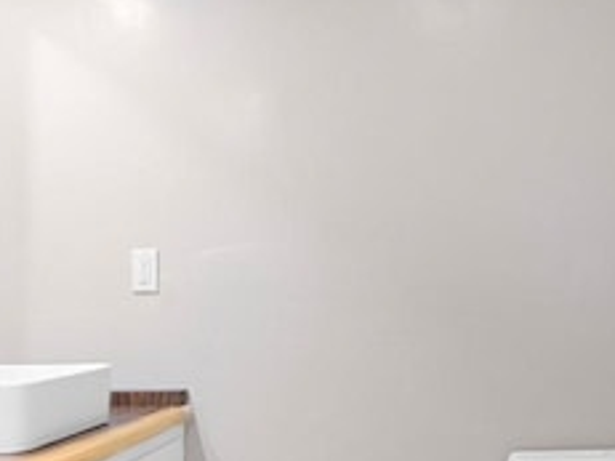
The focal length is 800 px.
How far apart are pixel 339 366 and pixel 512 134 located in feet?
2.53

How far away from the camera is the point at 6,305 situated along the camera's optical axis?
232 cm

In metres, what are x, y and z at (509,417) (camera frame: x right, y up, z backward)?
(0.54, -0.50, -2.04)

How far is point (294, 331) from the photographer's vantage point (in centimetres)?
217

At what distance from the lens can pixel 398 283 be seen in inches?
83.7

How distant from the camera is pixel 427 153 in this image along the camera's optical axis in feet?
7.05

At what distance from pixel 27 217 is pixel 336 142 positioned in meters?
0.86

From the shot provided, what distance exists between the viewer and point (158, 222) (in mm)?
2263

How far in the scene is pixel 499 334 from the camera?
6.78ft

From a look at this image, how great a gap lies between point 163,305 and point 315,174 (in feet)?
1.77

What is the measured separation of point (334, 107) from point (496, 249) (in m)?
0.57

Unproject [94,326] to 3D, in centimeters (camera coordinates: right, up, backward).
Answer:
(-56, -27, -227)

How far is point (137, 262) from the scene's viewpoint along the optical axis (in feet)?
7.41

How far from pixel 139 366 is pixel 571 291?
1178 mm

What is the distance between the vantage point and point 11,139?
237cm

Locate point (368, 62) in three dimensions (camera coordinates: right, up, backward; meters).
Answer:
(0.18, 0.44, -2.20)

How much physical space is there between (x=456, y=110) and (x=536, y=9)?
34 centimetres

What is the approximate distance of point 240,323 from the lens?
2.20m
